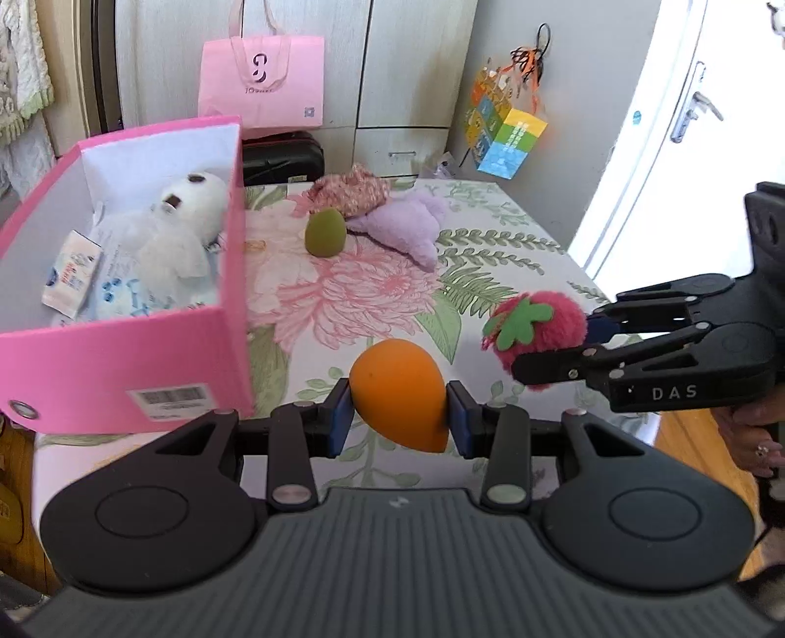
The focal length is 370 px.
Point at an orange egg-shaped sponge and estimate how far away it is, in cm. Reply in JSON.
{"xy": [396, 384], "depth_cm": 13.1}
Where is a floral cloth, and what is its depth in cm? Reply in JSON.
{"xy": [314, 313], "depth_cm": 29.8}
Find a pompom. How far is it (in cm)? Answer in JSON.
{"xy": [565, 329], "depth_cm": 19.2}
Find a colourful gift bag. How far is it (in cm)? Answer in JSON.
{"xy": [503, 131], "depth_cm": 76.8}
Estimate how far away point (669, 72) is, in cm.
47.3
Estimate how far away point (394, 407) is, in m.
0.130
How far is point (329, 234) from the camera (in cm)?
33.7
